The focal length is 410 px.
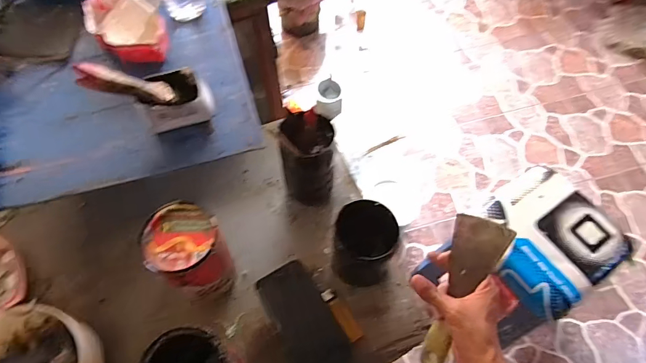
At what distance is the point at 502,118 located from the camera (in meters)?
1.812

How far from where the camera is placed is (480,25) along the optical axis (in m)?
2.117

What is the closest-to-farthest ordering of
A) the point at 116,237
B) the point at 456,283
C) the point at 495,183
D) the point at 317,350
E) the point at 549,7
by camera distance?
the point at 456,283 → the point at 317,350 → the point at 116,237 → the point at 495,183 → the point at 549,7

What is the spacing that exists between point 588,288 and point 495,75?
1238mm

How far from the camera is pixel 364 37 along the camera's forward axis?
2050 millimetres

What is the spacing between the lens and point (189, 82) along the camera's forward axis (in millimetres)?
572

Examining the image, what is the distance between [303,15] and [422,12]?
2.135 ft

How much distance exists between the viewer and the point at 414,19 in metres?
2.172

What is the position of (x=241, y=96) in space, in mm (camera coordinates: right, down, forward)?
(-123, -127, 627)

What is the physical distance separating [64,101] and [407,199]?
3.555 feet

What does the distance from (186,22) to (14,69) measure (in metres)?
0.274

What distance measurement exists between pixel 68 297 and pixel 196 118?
0.335 meters

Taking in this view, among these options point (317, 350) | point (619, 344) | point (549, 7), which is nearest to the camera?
point (317, 350)

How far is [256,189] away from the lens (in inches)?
27.97

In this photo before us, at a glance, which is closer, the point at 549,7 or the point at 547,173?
the point at 547,173

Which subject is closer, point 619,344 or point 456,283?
point 456,283

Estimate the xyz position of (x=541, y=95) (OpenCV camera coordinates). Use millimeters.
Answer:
(985, -382, 1900)

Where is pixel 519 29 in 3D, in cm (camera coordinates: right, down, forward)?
(96.9, -74.5, 209.5)

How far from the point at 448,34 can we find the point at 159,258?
200.3cm

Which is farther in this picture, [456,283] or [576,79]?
[576,79]

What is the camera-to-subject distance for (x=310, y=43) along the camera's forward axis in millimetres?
2055

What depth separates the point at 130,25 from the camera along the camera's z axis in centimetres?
65.3

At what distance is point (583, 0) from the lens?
89.69 inches
